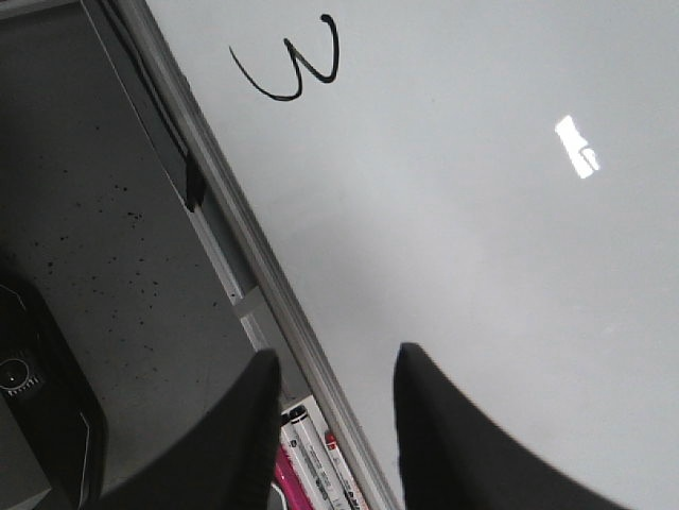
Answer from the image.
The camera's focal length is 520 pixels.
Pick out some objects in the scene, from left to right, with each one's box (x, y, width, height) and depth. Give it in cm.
- black plastic object: [0, 274, 106, 235]; 87.0 cm
- whiteboard: [147, 0, 532, 510]; 24.7 cm
- white marker: [290, 406, 61, 104]; 45.4 cm
- white marker: [325, 430, 44, 80]; 45.7 cm

